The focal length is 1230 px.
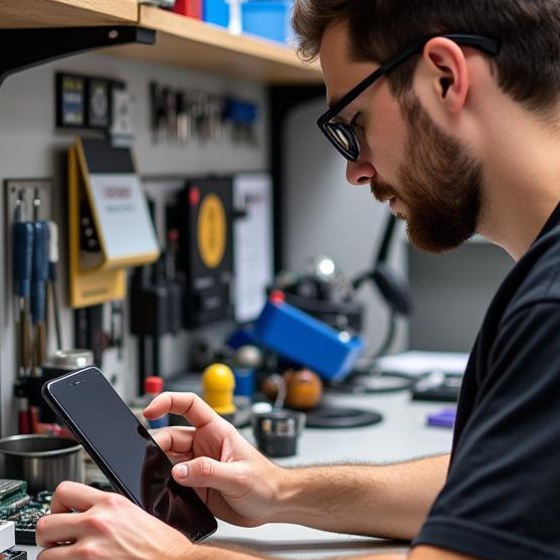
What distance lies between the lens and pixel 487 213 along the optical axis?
129 cm

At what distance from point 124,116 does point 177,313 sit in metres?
0.41

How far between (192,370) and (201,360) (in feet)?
0.10

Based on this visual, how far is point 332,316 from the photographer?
8.67 ft

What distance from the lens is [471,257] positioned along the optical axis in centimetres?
356

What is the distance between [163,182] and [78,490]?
1348mm

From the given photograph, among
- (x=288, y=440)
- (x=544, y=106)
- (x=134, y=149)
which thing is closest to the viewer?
(x=544, y=106)

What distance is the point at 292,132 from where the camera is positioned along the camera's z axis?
3.33 m

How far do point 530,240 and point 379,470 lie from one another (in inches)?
15.6

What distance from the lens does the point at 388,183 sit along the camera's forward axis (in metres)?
1.37

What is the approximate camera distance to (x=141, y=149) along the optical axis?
7.94 ft

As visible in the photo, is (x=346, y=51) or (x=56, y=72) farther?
(x=56, y=72)

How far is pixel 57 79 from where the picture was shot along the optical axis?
80.9 inches

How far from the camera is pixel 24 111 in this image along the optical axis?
1.96 metres

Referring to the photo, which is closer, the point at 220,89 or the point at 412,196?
the point at 412,196

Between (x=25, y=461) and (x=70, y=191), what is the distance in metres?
0.57

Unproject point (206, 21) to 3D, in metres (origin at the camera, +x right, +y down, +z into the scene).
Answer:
(-0.12, -0.44, 2.09)

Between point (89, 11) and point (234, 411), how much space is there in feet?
2.80

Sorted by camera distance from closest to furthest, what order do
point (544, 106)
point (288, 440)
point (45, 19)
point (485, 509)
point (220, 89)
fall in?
point (485, 509)
point (544, 106)
point (45, 19)
point (288, 440)
point (220, 89)

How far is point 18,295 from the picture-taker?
190cm

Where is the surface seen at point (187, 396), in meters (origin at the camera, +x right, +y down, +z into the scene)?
(-0.12, 0.15, 1.53)

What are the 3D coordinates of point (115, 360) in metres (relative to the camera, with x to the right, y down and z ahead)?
(-0.31, 0.15, 2.30)

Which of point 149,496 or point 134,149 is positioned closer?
point 149,496
